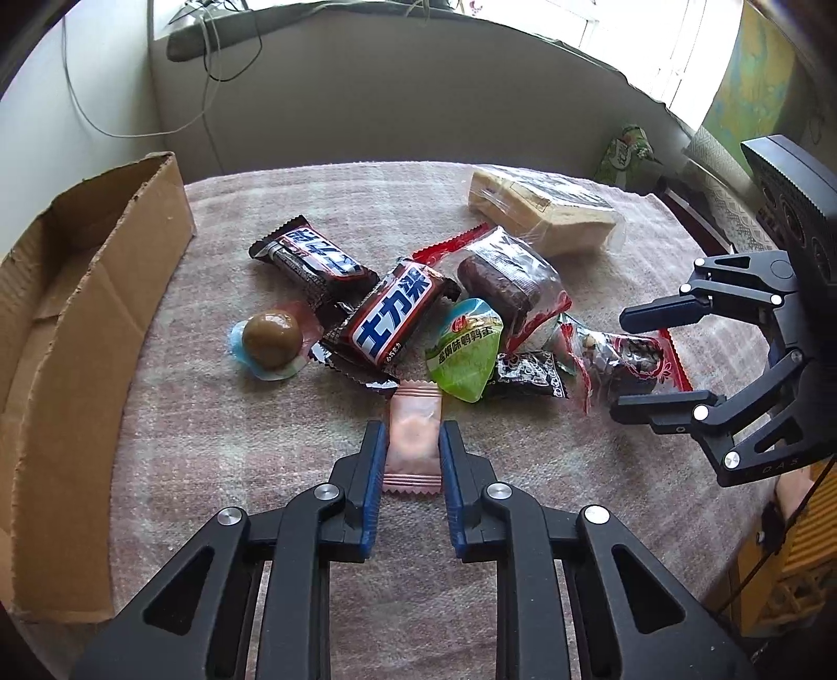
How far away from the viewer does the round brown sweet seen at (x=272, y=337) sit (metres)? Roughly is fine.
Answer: Depth: 0.13 metres.
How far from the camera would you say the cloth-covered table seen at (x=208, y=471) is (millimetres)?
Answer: Somewhere near 106 millimetres.
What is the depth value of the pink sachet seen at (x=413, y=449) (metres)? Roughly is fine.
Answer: Somewhere near 0.12 metres.
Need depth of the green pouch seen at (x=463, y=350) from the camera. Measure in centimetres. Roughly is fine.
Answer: I'd estimate 14 centimetres.
